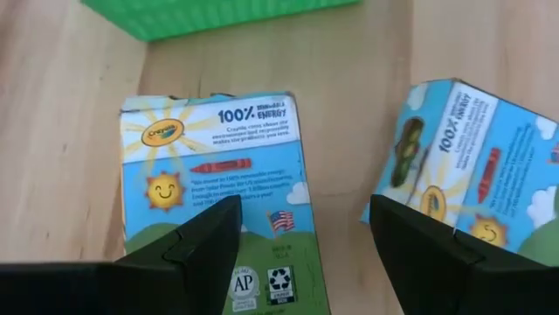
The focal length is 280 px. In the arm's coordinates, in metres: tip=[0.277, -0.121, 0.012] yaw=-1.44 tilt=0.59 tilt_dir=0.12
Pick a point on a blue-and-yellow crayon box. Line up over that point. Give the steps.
Blue-and-yellow crayon box: pixel (470, 171)
Going straight down, the gripper lands at: (307, 209)
Gap right in the image ≈ 0.065 m
Gap up in the image ≈ 0.015 m
Image right, in the arm's axes = (cos(yaw), sin(yaw)) = (cos(-1.44), sin(-1.44)) = (0.130, -0.991)
Image up, in the arm's axes = (-sin(yaw), cos(yaw)) = (0.991, 0.130)
Move = gap right * image right + gap up * image up = 0.065 * (0.130, -0.991) + 0.015 * (0.991, 0.130) = (0.023, -0.062) m
New position = tip + move = (0.277, -0.121) + (0.023, -0.062) = (0.300, -0.183) m
Length of the move = sqrt(0.023^2 + (-0.062)^2) = 0.066 m
Lined up before moving (within 0.02 m)? 0.066 >= 0.02, so no
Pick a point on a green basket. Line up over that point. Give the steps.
Green basket: pixel (152, 18)
Going straight down, the gripper lands at: (307, 209)
Gap right in the image ≈ -0.070 m
Gap up in the image ≈ 0.085 m
Image right, in the arm's axes = (cos(yaw), sin(yaw)) = (cos(-1.44), sin(-1.44)) = (0.130, -0.991)
Image up, in the arm's axes = (-sin(yaw), cos(yaw)) = (0.991, 0.130)
Move = gap right * image right + gap up * image up = -0.070 * (0.130, -0.991) + 0.085 * (0.991, 0.130) = (0.075, 0.080) m
New position = tip + move = (0.277, -0.121) + (0.075, 0.080) = (0.352, -0.041) m
Length of the move = sqrt(0.075^2 + 0.080^2) = 0.110 m
Lined up before moving (within 0.02 m)? 0.110 >= 0.02, so no
